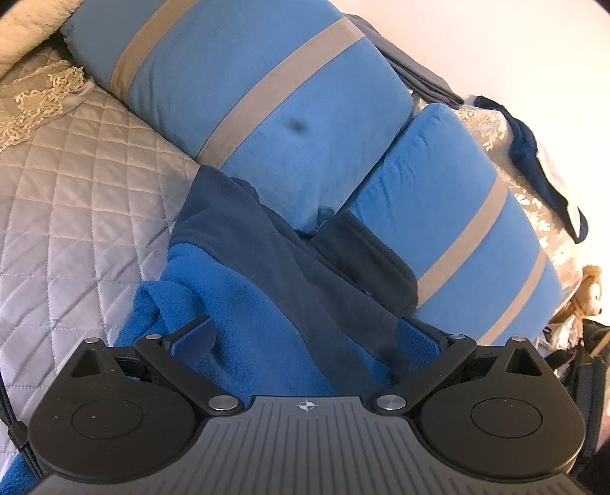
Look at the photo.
Prompt: The fleece jacket at (244, 305) from the quilted bedspread at (76, 213), distance in millimetres? A rough figure will do. Use a full sentence.
Response: The 3D distance between the fleece jacket at (244, 305) and the quilted bedspread at (76, 213) comes to 203 mm.

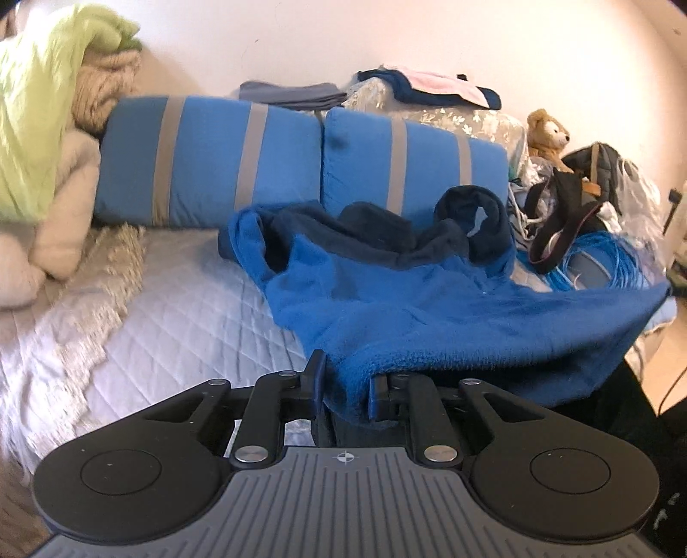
Prompt: Point (501, 77) from the quilted bed at (180, 309), distance in millimetres? A rough figure will do. Use a full sentence.
Response: The 3D distance between point (501, 77) and the quilted bed at (180, 309) comes to 1461 mm.

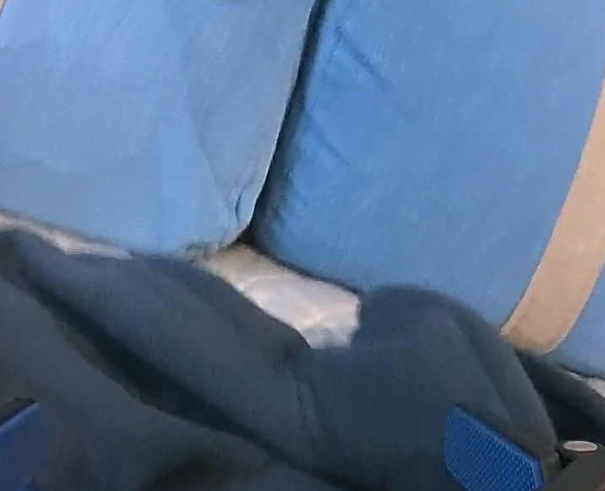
Prompt: Point (196, 13) from point (340, 162), distance in millimetres? A rough figure will do. Tell me briefly.
Response: The 3D distance between point (196, 13) and point (340, 162) comes to 124 mm.

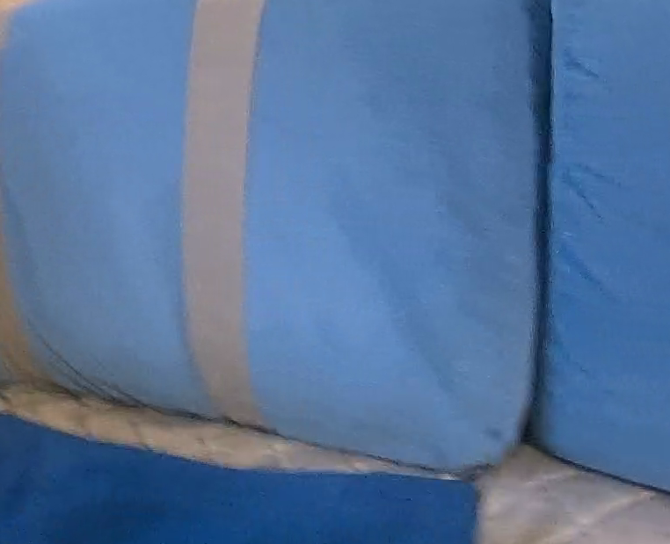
Prompt: Point (213, 207) from point (230, 473), distance in millimetres? A rough figure will do. Tell me briefly.
Response: The 3D distance between point (213, 207) and point (230, 473) comes to 163 mm.

